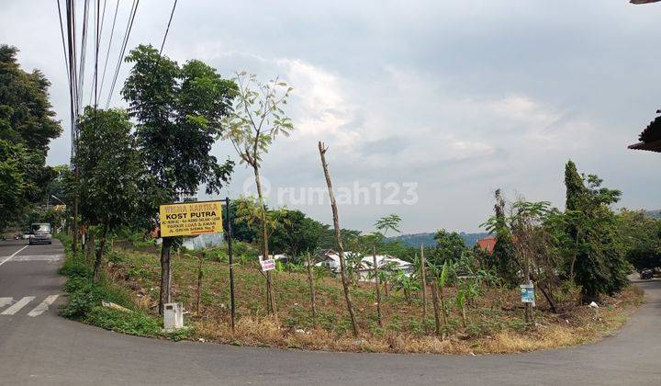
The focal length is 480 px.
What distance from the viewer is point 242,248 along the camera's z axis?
42.8m

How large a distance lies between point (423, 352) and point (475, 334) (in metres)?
3.22

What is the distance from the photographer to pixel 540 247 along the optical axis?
65.5 ft

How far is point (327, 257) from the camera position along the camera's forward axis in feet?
221

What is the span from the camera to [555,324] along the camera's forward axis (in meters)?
17.9

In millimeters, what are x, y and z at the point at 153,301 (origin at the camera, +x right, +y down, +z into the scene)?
(-5998, 3692, 16391)

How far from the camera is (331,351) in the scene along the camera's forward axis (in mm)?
11047

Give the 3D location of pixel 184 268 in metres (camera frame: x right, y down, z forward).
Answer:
(-7.33, 3.81, 24.31)

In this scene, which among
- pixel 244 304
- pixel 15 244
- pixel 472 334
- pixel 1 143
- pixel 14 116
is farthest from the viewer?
pixel 15 244

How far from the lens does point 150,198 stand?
15.7 metres

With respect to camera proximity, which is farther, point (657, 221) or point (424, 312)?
point (657, 221)

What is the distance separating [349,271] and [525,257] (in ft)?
27.4

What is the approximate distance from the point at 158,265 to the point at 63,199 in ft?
20.9

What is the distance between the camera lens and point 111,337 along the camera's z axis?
1130 cm

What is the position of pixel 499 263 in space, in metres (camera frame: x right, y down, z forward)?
(9.68, 4.01, 27.59)

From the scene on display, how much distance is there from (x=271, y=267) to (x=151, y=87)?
699 cm

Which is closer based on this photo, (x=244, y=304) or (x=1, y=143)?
(x=244, y=304)

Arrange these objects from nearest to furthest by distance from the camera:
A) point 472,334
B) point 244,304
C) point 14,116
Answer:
point 472,334 < point 244,304 < point 14,116

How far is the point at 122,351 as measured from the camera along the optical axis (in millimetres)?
9984

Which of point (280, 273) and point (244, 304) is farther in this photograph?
point (280, 273)

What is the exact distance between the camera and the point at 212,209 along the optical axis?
12922mm

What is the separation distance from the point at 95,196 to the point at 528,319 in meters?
14.8

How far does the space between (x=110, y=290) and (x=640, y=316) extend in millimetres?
22164
